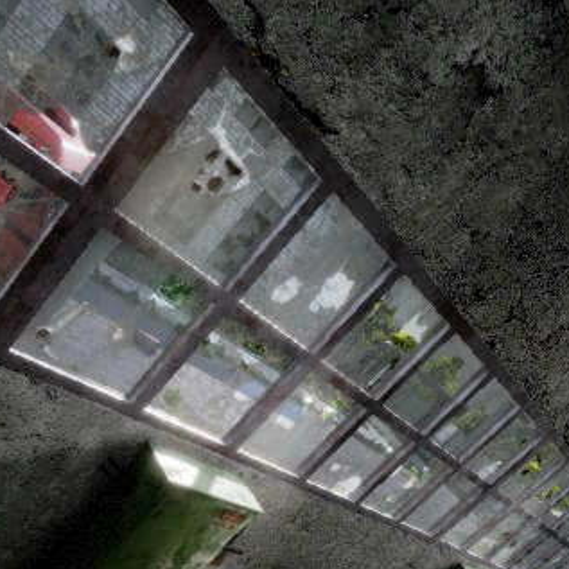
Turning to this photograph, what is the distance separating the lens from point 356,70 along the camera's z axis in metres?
4.07

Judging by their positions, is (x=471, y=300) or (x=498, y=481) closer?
(x=471, y=300)

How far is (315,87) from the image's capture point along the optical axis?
3.95 meters

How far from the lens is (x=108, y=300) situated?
18.1 meters

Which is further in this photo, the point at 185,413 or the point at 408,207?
the point at 185,413

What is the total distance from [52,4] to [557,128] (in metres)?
23.7

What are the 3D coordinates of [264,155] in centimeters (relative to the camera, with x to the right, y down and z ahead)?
(-137, -667, 3260)

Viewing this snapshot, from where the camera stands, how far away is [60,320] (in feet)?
40.3

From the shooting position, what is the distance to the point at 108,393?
426 cm

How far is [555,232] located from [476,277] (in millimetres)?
923

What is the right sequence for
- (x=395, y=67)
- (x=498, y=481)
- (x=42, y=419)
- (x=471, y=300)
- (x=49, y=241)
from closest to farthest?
(x=49, y=241) < (x=42, y=419) < (x=395, y=67) < (x=471, y=300) < (x=498, y=481)

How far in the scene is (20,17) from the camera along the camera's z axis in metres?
23.1

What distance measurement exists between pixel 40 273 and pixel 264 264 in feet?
5.58

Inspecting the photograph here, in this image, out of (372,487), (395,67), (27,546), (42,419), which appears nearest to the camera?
(42,419)

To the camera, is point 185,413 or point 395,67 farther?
point 185,413

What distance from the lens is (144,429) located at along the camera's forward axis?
459cm

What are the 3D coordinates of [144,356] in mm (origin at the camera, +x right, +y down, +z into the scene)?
(-4060, 2100, 15973)

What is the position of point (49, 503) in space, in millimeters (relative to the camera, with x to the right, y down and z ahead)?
(-1990, 1859, 4401)

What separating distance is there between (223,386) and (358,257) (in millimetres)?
22262

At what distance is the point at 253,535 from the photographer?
633cm

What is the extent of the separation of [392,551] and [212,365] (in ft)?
44.8

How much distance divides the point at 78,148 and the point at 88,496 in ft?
20.9

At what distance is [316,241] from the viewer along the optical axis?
1485 inches
